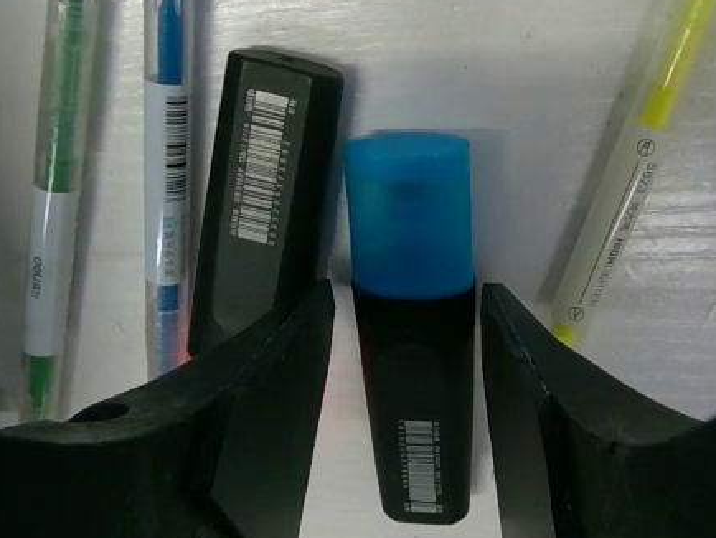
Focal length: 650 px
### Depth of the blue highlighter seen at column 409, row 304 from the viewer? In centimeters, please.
About 13.5 cm from the camera.

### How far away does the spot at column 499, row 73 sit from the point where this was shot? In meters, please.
I'd estimate 0.127 m.

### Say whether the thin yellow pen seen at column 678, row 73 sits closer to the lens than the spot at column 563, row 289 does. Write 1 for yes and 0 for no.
1

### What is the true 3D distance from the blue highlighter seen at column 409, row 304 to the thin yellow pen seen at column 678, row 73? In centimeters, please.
Roughly 7.1 cm in a straight line.

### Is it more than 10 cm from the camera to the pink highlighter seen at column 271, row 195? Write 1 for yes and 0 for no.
1

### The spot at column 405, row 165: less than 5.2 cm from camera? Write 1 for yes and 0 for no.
0

